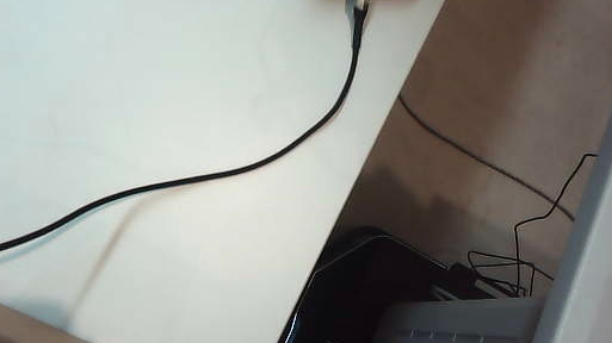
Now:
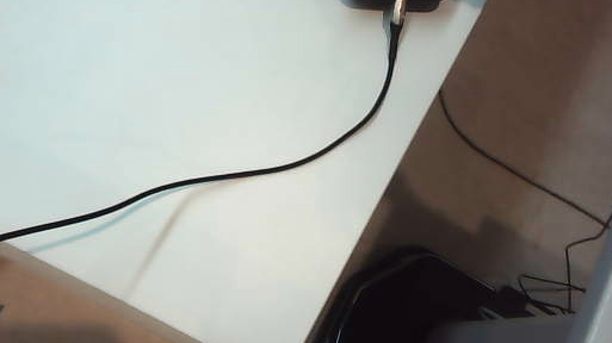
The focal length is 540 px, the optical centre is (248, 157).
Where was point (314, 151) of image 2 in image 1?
[275, 151]
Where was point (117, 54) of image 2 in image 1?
[47, 43]
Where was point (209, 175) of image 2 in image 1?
[158, 182]
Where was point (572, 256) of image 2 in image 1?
[521, 234]
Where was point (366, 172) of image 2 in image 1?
[331, 172]
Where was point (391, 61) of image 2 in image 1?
[355, 50]
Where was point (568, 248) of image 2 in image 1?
[517, 226]
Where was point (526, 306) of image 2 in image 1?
[476, 282]
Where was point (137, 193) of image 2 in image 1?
[78, 208]
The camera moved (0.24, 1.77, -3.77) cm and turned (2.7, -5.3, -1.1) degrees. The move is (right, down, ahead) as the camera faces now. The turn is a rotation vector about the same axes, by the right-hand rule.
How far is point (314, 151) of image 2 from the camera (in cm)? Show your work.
In image 1: (275, 151)
Lens distortion: small
Corrected for the turn = (275, 151) rotated by (-2.7, 5.3, 1.1) degrees = (325, 178)
Shift in y = 178 - 151 = 27 px
Pixels from centre = 178 - 157 = 21 px
Depth = (focal length * move down - pixels from centre * move ahead) / shift = (540 * 1.77 - 21 * (-3.77)) / 27 = (955.8 - (-79.17)) / 27 = 1034.97 / 27 = 38.3 cm
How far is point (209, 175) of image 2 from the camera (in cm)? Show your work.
In image 1: (158, 182)
Lens distortion: small
Corrected for the turn = (158, 182) rotated by (-2.7, 5.3, 1.1) degrees = (208, 206)
Shift in y = 206 - 175 = 31 px
Pixels from centre = 206 - 157 = 49 px
Depth = (focal length * move down - pixels from centre * move ahead) / shift = (540 * 1.77 - 49 * (-3.77)) / 31 = (955.8 - (-184.73)) / 31 = 1140.53 / 31 = 36.8 cm
